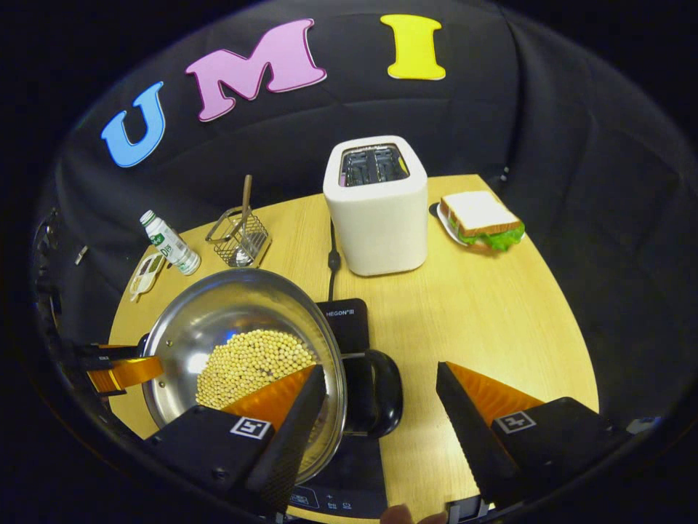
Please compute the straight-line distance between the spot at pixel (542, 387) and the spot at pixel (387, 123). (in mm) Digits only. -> 740
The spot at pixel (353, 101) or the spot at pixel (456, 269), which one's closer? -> spot at pixel (456, 269)
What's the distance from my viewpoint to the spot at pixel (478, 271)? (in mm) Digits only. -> 310
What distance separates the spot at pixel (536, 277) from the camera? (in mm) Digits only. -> 268
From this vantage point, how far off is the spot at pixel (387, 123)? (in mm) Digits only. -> 551
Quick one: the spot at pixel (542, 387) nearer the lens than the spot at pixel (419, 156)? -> yep
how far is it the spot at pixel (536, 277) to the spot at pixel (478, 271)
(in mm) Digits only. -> 98
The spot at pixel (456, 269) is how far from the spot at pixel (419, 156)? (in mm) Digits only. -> 508
